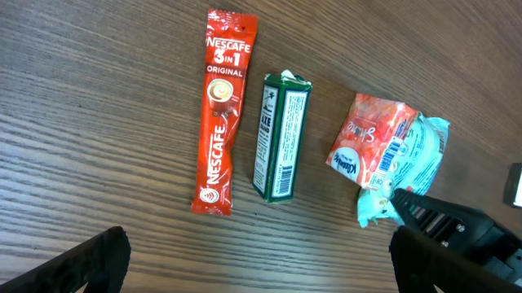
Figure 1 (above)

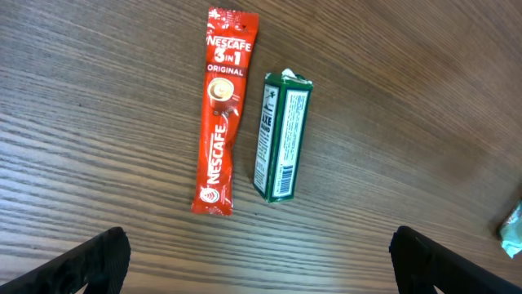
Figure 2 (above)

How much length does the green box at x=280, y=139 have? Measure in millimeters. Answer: Maybe 101 millimeters.
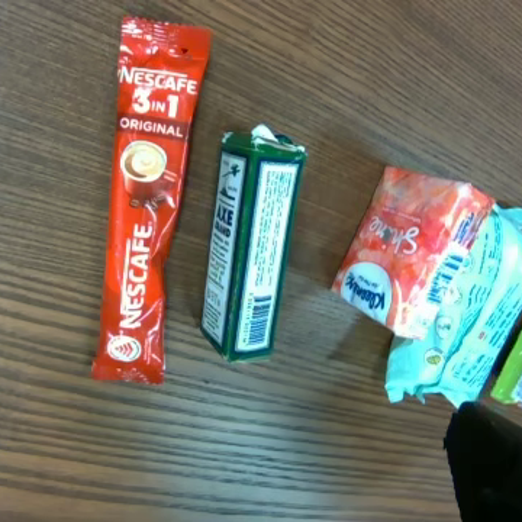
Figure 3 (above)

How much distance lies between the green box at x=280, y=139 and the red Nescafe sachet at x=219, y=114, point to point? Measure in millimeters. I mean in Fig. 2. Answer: They're about 48 millimeters apart.
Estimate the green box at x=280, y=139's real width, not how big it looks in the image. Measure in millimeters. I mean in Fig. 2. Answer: I'd put it at 35 millimeters.
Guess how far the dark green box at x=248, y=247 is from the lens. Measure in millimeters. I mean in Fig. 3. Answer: I'd say 192 millimeters.
